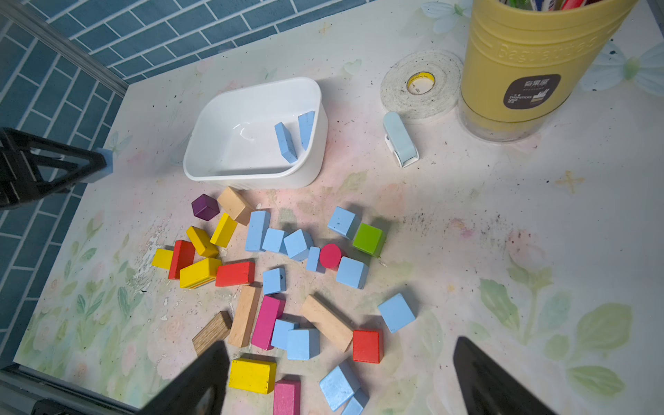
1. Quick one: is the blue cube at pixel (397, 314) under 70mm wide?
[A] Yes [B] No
A
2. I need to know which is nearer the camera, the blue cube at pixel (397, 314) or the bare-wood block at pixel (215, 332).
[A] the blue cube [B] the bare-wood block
A
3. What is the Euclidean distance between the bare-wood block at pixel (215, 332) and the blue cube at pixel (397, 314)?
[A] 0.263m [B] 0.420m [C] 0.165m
A
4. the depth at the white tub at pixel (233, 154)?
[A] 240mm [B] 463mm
B
